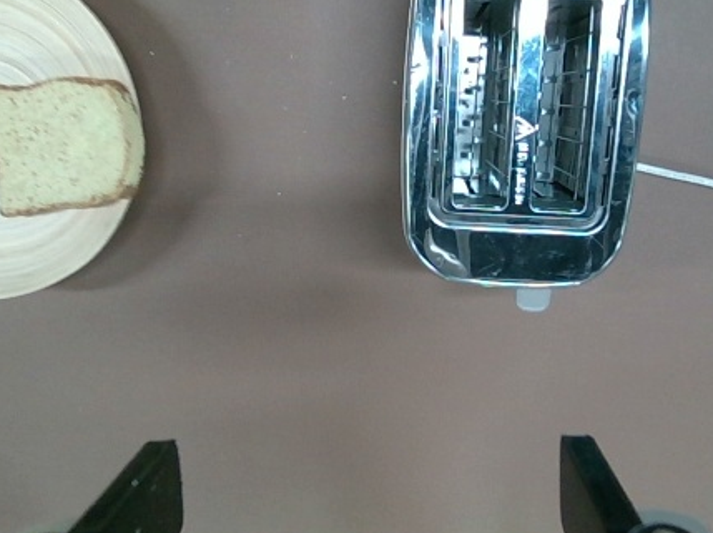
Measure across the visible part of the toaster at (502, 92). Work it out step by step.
Physical size ≈ 15.3 cm
Endpoints: (405, 86), (642, 103)
Size in pixels = √((642 − 405)² + (103 − 86)²) = 238 px
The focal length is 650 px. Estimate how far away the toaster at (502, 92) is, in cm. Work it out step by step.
Depth = focal length × physical size ÷ size in pixels = 650 × 15.3 ÷ 238 = 41.8 cm
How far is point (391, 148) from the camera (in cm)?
59.7
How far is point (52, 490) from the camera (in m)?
0.67
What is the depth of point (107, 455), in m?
0.66
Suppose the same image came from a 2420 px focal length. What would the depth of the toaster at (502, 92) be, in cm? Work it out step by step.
Depth = focal length × physical size ÷ size in pixels = 2420 × 15.3 ÷ 238 = 155.6 cm
